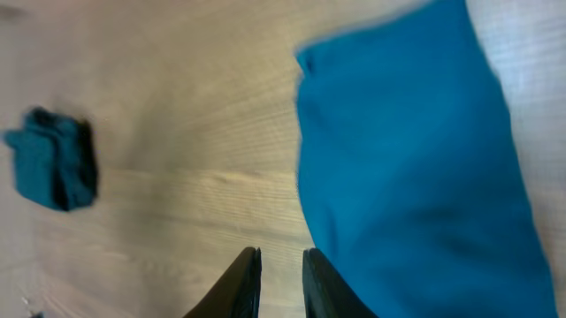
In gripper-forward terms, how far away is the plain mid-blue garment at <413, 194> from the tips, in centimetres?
Around 14.3 cm to go.
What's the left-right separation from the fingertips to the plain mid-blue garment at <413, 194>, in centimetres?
Best guess: 11.5 cm to the right.
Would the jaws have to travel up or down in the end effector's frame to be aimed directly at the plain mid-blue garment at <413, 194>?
Shift down.
